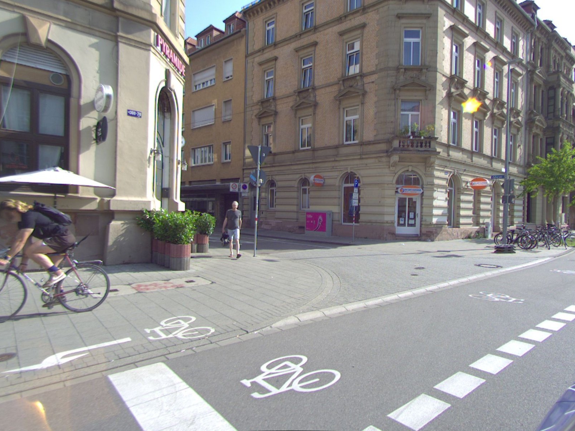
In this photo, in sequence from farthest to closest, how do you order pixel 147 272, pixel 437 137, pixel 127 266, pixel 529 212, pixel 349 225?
pixel 529 212
pixel 349 225
pixel 437 137
pixel 127 266
pixel 147 272

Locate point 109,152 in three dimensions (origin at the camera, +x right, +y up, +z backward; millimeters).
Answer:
(-4512, 1557, -9129)

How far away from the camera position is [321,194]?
22139mm

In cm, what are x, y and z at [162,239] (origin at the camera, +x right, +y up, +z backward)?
(-318, -59, -916)

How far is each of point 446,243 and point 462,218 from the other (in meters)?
4.45

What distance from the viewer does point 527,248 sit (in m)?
16.4

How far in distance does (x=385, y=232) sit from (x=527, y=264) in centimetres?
829

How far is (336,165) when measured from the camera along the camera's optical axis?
21.3 metres

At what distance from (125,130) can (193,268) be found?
3882 mm

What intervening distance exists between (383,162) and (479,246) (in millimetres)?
6244

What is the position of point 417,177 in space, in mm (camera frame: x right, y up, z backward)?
(8821, 2485, -24023)

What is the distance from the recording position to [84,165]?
28.9 feet

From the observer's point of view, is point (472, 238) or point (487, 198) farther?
point (487, 198)

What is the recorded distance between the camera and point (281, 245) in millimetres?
16151

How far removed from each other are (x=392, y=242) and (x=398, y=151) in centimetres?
448

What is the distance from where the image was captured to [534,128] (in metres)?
27.6

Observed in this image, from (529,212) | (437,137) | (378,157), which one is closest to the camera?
(437,137)

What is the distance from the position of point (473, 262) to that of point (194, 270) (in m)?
8.40

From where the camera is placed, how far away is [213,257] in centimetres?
1102

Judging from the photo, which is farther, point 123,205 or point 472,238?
point 472,238

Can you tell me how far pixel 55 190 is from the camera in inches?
329

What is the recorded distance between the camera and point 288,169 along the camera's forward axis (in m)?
24.0

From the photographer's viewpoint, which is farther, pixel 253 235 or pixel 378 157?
pixel 253 235
